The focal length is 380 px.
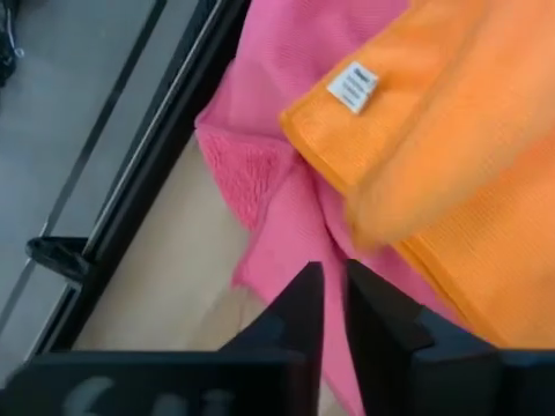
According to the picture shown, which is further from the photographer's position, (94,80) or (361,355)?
(94,80)

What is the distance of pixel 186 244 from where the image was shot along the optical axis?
0.279 metres

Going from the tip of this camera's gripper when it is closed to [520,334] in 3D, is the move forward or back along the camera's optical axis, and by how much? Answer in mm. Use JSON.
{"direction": "forward", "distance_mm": 29}

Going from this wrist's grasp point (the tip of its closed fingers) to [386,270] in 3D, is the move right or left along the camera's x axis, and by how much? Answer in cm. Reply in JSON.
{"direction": "right", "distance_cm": 3.8}

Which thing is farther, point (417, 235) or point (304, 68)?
point (304, 68)

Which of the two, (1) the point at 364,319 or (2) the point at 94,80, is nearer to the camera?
(1) the point at 364,319

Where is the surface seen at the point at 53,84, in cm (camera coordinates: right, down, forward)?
(-114.9, -63.4, 197.0)

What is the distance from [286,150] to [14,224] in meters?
2.329

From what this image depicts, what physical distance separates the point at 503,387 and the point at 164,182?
11.22 inches

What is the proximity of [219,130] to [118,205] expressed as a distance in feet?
0.376

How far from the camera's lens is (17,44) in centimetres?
219.3

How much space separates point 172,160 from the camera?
289 mm

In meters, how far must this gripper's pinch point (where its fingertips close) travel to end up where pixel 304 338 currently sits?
0.048

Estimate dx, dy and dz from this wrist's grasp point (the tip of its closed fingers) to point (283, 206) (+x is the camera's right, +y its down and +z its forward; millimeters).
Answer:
(-12, -21, 95)

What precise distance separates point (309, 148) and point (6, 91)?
2.661 m

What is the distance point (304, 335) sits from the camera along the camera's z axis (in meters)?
0.063

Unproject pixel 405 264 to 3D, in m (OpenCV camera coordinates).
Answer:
(0.061, 0.027, 0.175)

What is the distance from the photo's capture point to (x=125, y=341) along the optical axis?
0.995 ft

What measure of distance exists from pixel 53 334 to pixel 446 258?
32.4cm

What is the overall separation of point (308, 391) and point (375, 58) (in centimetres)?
15.9

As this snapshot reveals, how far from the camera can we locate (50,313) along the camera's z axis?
319 millimetres

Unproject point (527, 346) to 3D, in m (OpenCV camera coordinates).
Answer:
(0.095, 0.053, 0.136)

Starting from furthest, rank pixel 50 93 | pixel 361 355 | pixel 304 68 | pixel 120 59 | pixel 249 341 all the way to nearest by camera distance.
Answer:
pixel 50 93, pixel 120 59, pixel 304 68, pixel 361 355, pixel 249 341

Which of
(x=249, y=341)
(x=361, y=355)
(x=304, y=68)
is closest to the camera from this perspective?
(x=249, y=341)

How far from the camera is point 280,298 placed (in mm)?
79

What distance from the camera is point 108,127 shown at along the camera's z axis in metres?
1.705

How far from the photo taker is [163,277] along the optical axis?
288mm
